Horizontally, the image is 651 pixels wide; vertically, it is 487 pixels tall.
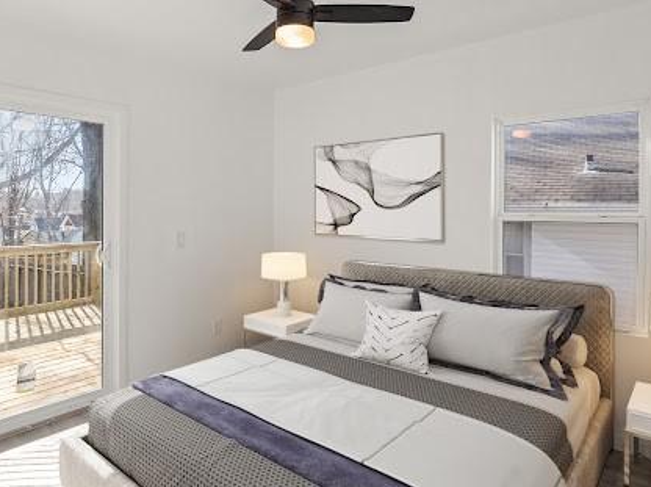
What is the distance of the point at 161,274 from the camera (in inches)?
143

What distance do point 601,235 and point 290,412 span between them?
7.04 feet

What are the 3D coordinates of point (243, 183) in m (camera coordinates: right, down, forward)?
(-0.74, -0.54, 4.20)

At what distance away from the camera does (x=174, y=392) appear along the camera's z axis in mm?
2242

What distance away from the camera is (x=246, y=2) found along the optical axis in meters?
2.49

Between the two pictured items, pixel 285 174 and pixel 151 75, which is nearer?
pixel 151 75

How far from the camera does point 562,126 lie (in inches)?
120

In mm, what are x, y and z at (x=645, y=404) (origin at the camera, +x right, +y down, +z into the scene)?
(1514, 756, 2507)

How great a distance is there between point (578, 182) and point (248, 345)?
288 cm

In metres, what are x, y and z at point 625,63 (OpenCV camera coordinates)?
(1.68, -1.02, 2.78)

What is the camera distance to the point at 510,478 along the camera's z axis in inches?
68.2

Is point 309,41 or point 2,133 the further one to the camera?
point 2,133

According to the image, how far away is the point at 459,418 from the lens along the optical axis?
2.07 metres

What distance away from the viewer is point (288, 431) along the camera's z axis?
1.94 metres

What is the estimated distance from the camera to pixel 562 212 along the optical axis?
10.2 ft

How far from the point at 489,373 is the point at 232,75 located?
2876 mm

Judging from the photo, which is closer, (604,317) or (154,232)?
(604,317)

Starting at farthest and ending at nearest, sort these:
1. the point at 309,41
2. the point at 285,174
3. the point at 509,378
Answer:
the point at 285,174 > the point at 509,378 > the point at 309,41

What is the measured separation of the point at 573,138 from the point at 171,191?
2780 mm

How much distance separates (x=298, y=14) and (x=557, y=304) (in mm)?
2208

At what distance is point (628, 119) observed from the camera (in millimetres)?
2840

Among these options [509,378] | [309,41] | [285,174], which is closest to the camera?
[309,41]

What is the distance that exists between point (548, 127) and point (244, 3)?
2012mm
